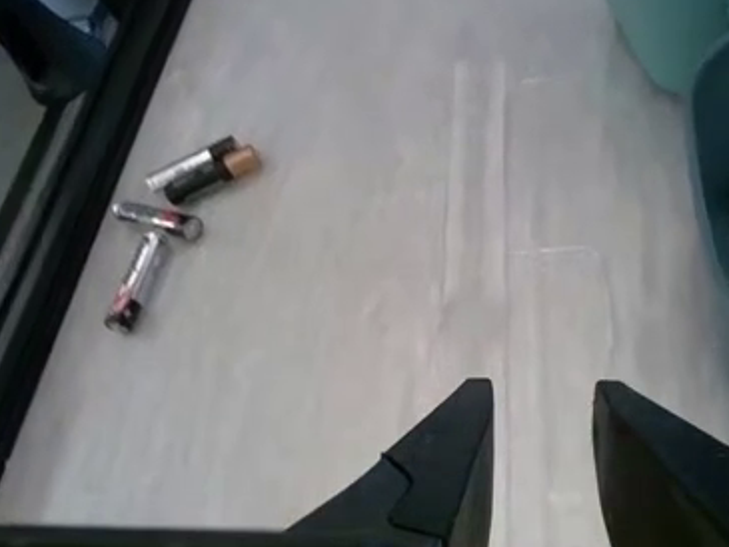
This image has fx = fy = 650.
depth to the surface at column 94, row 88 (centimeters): 35.2
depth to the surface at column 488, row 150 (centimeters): 26.3
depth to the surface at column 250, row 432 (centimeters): 23.5
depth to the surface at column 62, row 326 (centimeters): 29.3
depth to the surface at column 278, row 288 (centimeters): 26.4
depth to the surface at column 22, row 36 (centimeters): 207.2
